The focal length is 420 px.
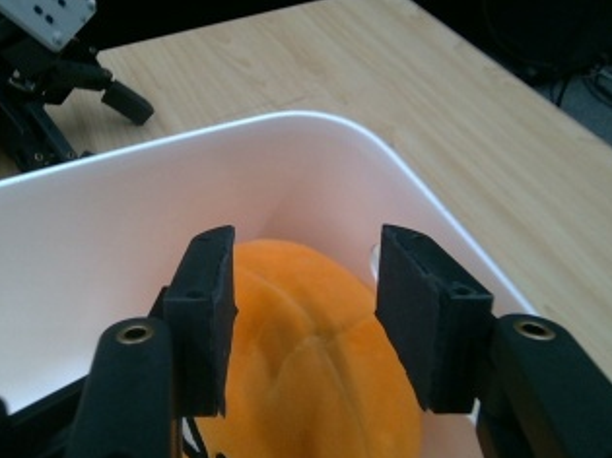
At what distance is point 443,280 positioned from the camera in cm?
7.8

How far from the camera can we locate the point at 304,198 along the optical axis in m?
0.197

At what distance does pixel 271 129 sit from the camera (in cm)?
16.5

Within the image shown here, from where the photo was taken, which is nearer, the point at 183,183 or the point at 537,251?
the point at 183,183

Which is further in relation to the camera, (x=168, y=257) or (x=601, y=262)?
(x=601, y=262)

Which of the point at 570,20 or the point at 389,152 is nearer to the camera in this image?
the point at 389,152

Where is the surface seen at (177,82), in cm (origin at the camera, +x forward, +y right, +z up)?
(41.0, -12.8, 14.6)

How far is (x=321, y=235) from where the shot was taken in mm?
205

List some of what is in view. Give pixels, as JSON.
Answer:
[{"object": "orange plush toy", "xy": [317, 354]}]

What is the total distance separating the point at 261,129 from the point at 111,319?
131 mm

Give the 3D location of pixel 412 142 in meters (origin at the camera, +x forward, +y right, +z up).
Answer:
(0.385, 0.094, 0.077)

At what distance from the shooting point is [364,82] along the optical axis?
432 mm

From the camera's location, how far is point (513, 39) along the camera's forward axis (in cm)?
145.8

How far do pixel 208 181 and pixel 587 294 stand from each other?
28.1 centimetres

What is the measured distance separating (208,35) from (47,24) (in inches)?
9.52

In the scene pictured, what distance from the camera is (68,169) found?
14.0 centimetres

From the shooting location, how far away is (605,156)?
0.397 m
